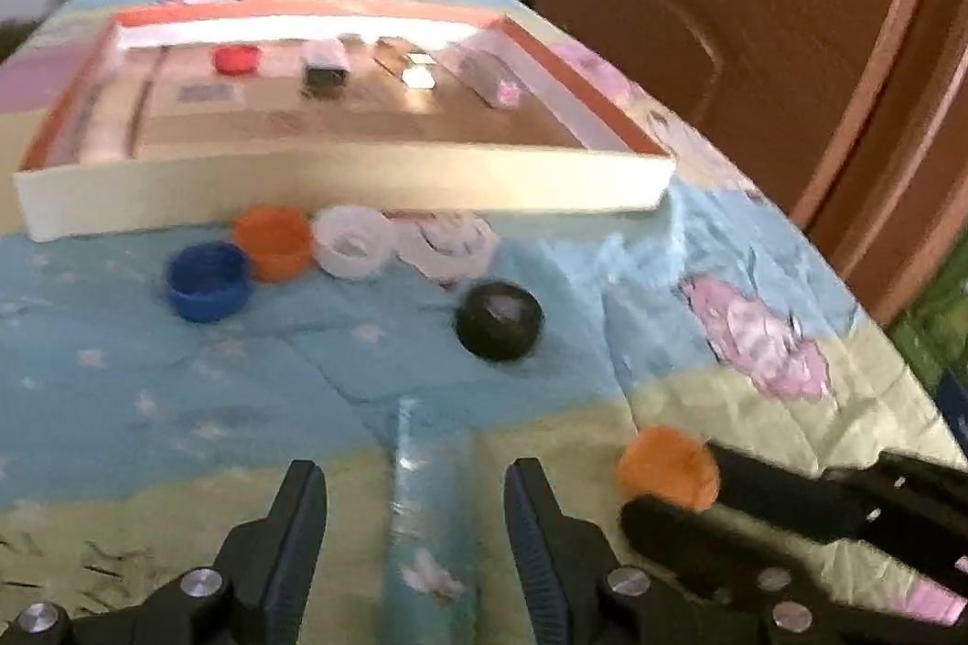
Q: Hit the blue cap @ (209, 286) from its left side, as seen in the image: would it move toward the picture's middle?
A: Yes.
Q: Would the blue cap @ (209, 286) be in the half of this photo touching the neighbouring image if the neighbour went on the right?
A: No.
Q: Is the horizontal gap from the orange cap @ (275, 237) to the right edge bigger than half the image width?
A: Yes.
